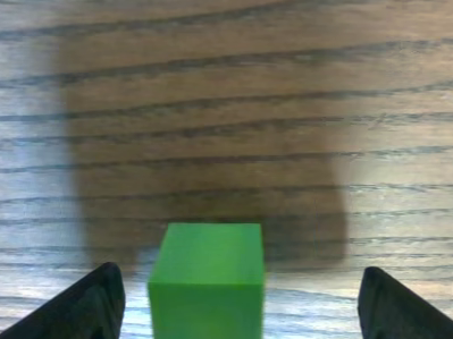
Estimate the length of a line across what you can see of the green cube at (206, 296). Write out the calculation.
Actual size ≈ 2.5 cm
Edges: (148, 296), (263, 296)
Size in the image = 263 - 148 = 115 px
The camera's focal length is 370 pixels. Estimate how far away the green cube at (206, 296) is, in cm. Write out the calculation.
Distance from the camera = focal length × actual size / size in the image = 370 × 2.5 / 115 = 8.0 cm
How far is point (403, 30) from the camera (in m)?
0.093
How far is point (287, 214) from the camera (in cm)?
11.1
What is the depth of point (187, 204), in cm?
11.0
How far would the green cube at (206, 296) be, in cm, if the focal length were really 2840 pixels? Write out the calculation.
Distance from the camera = focal length × actual size / size in the image = 2840 × 2.5 / 115 = 61.7 cm
